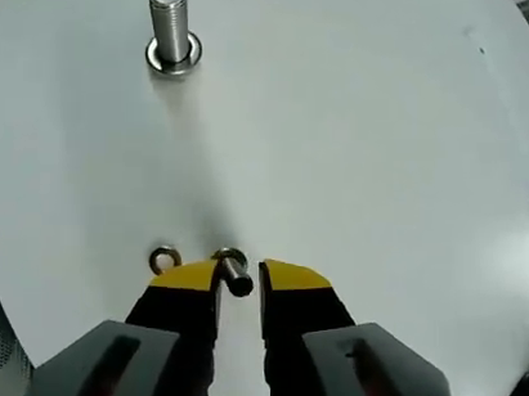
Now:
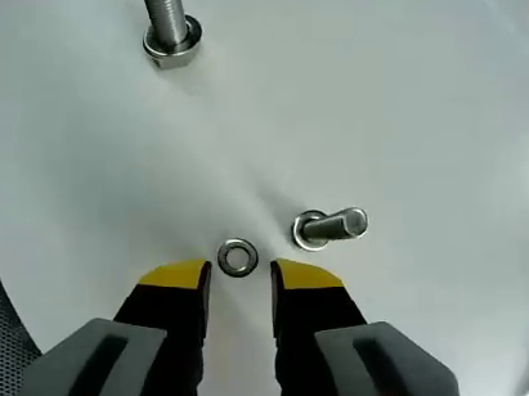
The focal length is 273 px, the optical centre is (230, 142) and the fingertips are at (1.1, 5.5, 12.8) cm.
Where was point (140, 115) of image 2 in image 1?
[128, 116]
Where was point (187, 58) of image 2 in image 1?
[183, 76]
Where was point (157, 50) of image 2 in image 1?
[157, 64]
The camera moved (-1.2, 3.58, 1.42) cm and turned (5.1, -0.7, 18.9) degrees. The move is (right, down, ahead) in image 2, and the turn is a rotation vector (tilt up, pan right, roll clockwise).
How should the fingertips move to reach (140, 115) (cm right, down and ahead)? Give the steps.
In image 1: (128, 116)
Lens distortion: small
Corrected for the turn = (128, 116) rotated by (-5.1, 0.7, -18.9) degrees = (133, 174)
Parallax in y = 174 − 115 = 59 px
Pixels from centre = 174 − 142 = 32 px
Depth = (focal length × move down − pixels from centre × move ahead) / parallax = (273 × 3.58 − 32 × 1.42) / 59 = (977.34 − 45.44) / 59 = 931.9 / 59 = 15.8 cm
Right of the camera ≈ -5.4 cm
Down from the camera ≈ -1.6 cm
From the fingertips = (right, down, depth) − fingertips = (-5.4, -1.6, 15.8) − (1.1, 5.5, 12.8) = (-6.5, -7.1, 3.0) cm
Between the fingers? no
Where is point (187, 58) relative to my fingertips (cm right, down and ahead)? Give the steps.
In image 1: (183, 76)
Lens distortion: small
Corrected for the turn = (183, 76) rotated by (-5.1, 0.7, -18.9) degrees = (172, 119)
Parallax in y = 119 − 58 = 61 px
Pixels from centre = 119 − 142 = -23 px
Depth = (focal length × move down − pixels from centre × move ahead) / parallax = (273 × 3.58 − (-23) × 1.42) / 61 = (977.34 − (-32.66)) / 61 = 1010 / 61 = 16.6 cm
Right of the camera ≈ -2.7 cm
Down from the camera ≈ -5.3 cm
From the fingertips = (right, down, depth) − fingertips = (-2.7, -5.3, 16.6) − (1.1, 5.5, 12.8) = (-3.8, -10.8, 3.8) cm
Between the fingers? no
